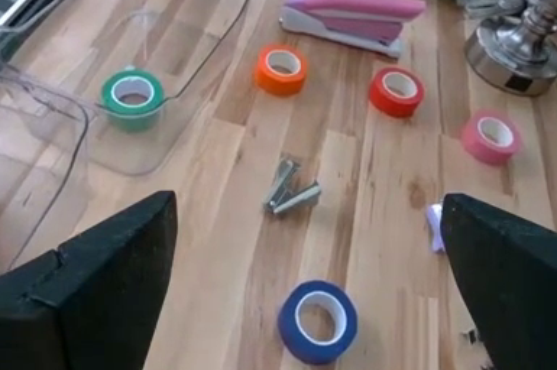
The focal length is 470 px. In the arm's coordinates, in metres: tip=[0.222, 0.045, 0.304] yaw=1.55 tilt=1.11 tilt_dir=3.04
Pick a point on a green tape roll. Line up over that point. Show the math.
Green tape roll: pixel (132, 88)
Where the gripper would land: below the picture
Error right in the picture ≈ -0.117 m
Error up in the picture ≈ 0.316 m
Picture right, in the arm's axes = (cos(yaw), sin(yaw)) = (cos(1.55), sin(1.55)) = (0.021, 1.000)
Picture up, in the arm's axes = (-sin(yaw), cos(yaw)) = (-1.000, 0.021)
Move = error right · picture right + error up · picture up = -0.117 · (0.021, 1.000) + 0.316 · (-1.000, 0.021) = (-0.318, -0.110) m
Goal = tip + move = (0.222, 0.045) + (-0.318, -0.110) = (-0.096, -0.065) m
Distance to move = √((-0.318)² + (-0.110)²) = 0.336 m
Lined up before the move (within 0.02 m)? 0.336 ≥ 0.02, so no
